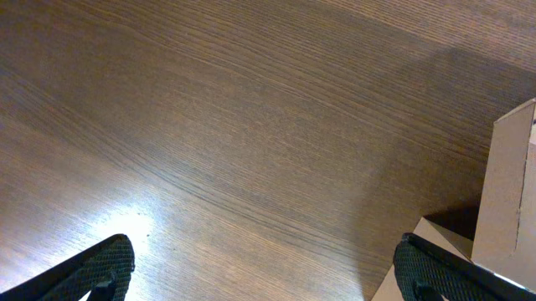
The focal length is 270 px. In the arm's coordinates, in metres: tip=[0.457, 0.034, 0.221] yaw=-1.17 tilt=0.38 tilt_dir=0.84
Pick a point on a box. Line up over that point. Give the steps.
Box: pixel (505, 235)
Where the gripper would land: (301, 158)
Gap right in the image: about 0.147 m
Gap up in the image: about -0.033 m
Image right, in the arm's axes = (cos(yaw), sin(yaw)) = (cos(-1.17), sin(-1.17)) = (0.390, -0.921)
Image up, in the arm's axes = (-sin(yaw), cos(yaw)) = (0.921, 0.390)
Move = gap right * image right + gap up * image up = 0.147 * (0.390, -0.921) + (-0.033) * (0.921, 0.390) = (0.027, -0.148) m
Goal = tip + move = (0.457, 0.034) + (0.027, -0.148) = (0.484, -0.114) m
Distance to move = sqrt(0.027^2 + (-0.148)^2) = 0.150 m
Lined up already (within 0.02 m)? 0.150 >= 0.02, so no
